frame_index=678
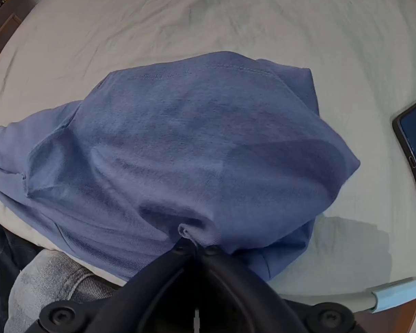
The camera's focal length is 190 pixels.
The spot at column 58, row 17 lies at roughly 31.7 cm from the camera.
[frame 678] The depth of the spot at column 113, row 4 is 23.8 cm.
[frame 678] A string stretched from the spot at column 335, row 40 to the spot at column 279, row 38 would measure 6.1 cm.
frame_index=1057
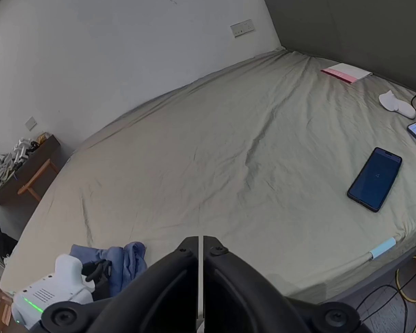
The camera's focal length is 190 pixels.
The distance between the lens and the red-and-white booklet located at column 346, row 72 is 63.2 cm.
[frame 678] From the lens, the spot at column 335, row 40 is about 13.8 cm away.
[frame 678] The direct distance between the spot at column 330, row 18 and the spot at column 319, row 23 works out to 2.2 cm.
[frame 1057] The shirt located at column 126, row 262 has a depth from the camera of 36.7 cm.
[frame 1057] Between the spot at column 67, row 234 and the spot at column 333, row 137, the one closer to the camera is the spot at column 333, row 137.
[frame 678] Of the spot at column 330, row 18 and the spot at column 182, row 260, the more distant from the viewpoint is the spot at column 330, row 18.
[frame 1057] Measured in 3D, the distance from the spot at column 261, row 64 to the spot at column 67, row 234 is 137.1 cm.
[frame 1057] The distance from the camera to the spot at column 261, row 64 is 110.5 cm.
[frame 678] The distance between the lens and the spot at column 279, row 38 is 14.9 cm.
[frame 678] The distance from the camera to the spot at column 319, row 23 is 14.5 cm.
